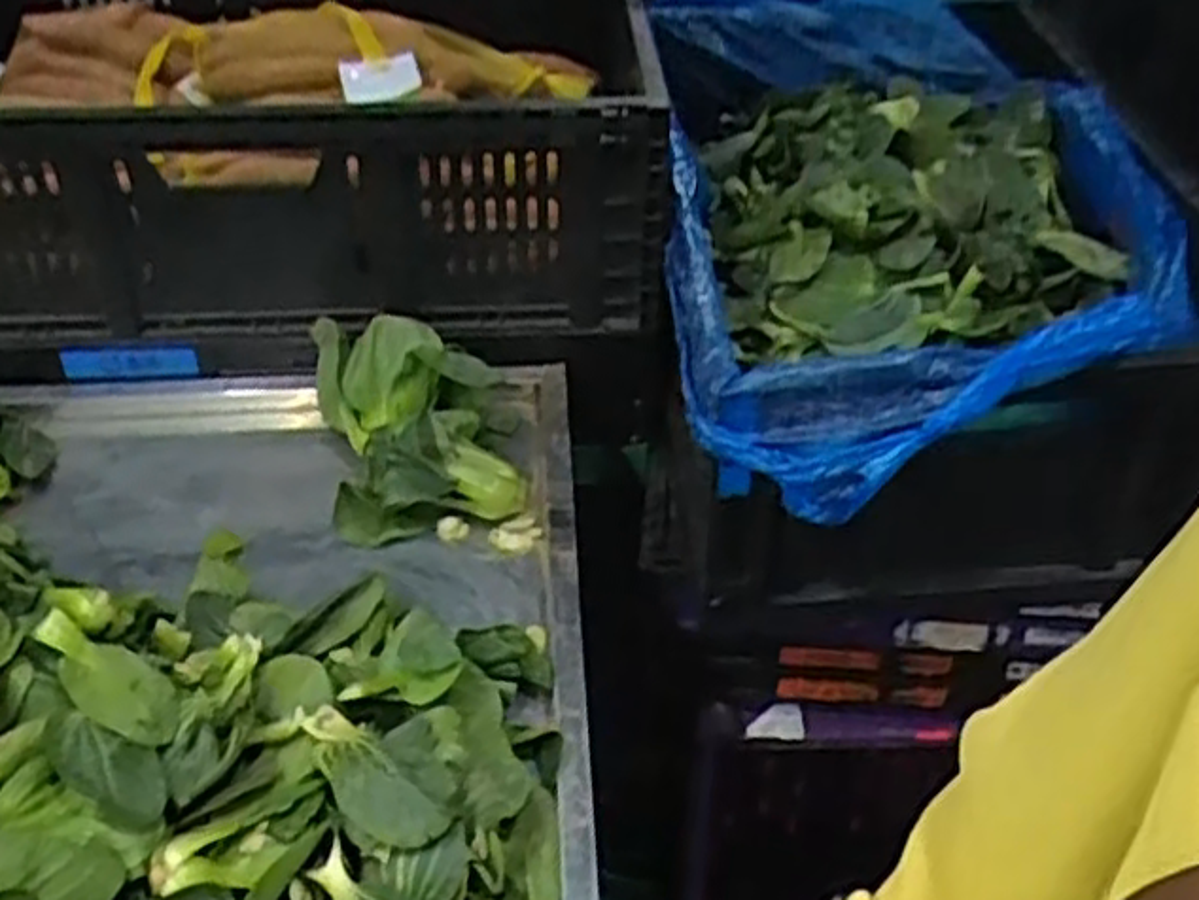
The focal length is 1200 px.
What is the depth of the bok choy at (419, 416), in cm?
83.8
